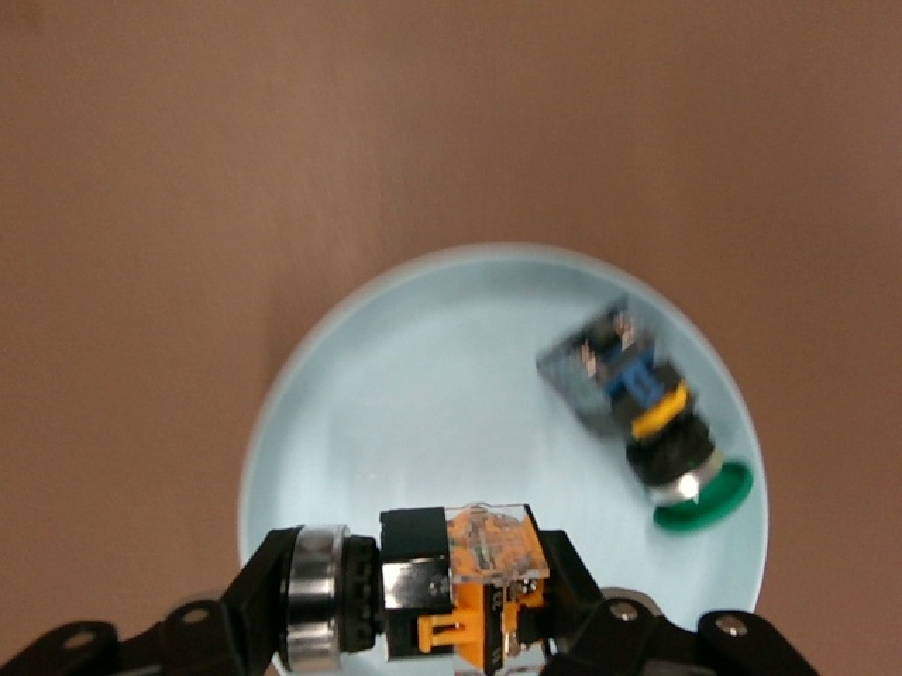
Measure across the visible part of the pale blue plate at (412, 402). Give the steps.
Actual size ~ 17.3 cm
Opposite edges: (274, 386), (760, 459)
Apparent size = sqrt((760 - 274)**2 + (459 - 386)**2) = 491 px
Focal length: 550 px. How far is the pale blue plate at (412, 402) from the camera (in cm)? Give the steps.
Distance = focal length * actual size / apparent size = 550 * 17.3 / 491 = 19.4 cm
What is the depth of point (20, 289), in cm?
19.8
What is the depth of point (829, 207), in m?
0.234
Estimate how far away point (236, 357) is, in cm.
20.3
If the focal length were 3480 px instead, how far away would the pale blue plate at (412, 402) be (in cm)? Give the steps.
Distance = focal length * actual size / apparent size = 3480 * 17.3 / 491 = 122.6 cm
